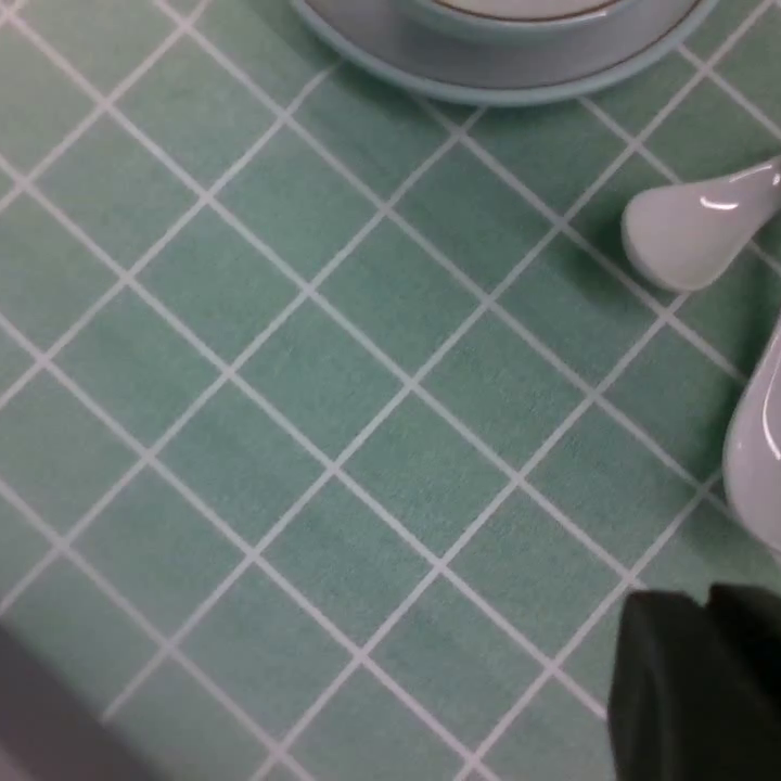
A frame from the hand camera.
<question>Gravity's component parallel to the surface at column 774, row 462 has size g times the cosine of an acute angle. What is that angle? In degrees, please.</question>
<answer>80 deg</answer>
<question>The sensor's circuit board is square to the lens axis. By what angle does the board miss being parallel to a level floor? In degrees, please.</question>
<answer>11 deg</answer>
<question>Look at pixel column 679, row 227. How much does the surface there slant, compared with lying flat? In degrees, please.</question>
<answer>24 deg</answer>
